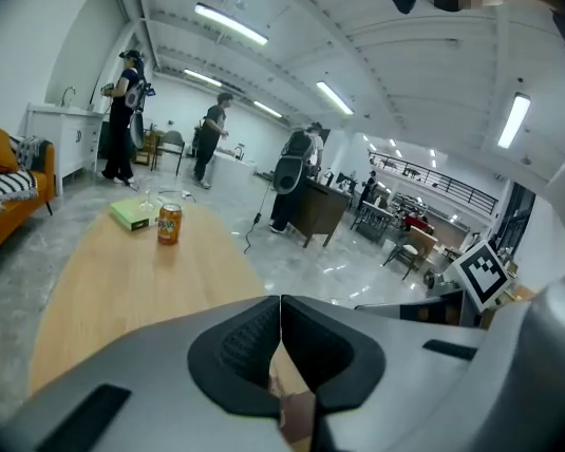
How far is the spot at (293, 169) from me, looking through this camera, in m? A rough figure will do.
About 1.70m.
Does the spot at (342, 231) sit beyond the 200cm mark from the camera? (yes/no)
yes
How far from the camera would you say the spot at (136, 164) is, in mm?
It's roughly 2431mm from the lens.
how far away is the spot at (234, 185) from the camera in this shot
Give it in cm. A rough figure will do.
Approximately 324cm.
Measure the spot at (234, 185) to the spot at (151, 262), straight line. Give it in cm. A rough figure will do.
About 313cm apart.
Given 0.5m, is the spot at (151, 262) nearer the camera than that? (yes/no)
yes
